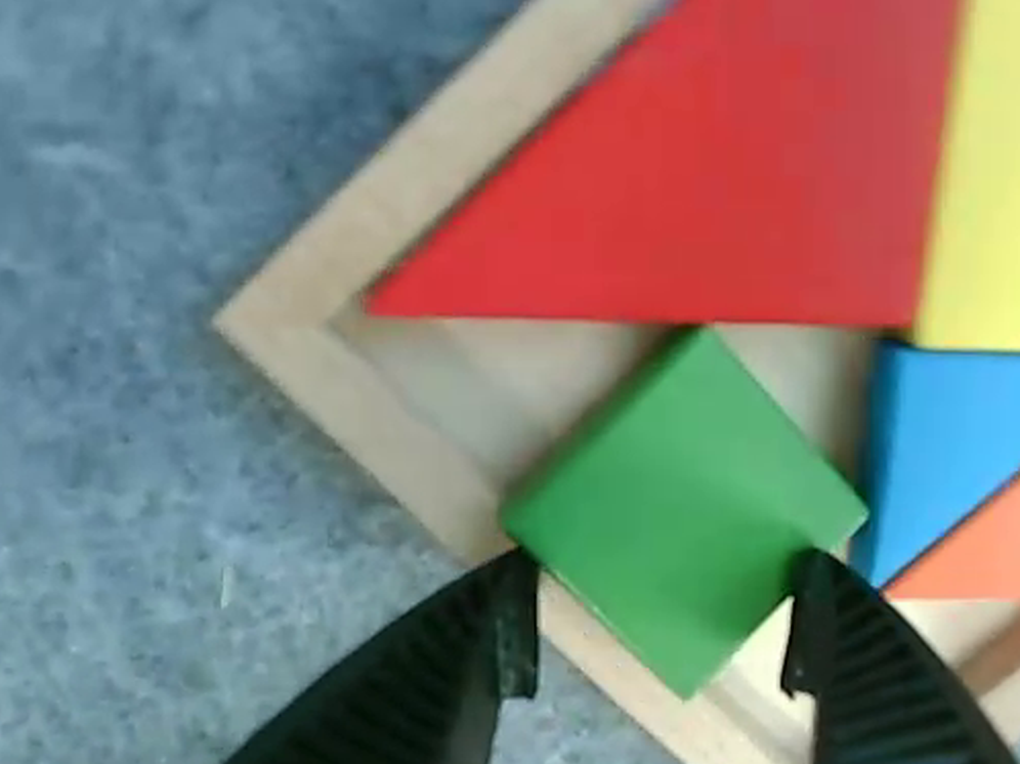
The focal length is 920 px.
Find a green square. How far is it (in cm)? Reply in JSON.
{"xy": [672, 513], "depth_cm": 11.8}
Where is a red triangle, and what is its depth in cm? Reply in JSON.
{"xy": [740, 171], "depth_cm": 10.8}
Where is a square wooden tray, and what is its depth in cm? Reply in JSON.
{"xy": [445, 406], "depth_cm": 11.9}
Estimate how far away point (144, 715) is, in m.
0.131
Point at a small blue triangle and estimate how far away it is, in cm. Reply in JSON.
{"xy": [963, 420], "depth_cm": 11.9}
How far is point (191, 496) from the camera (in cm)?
12.3
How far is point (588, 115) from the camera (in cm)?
10.6
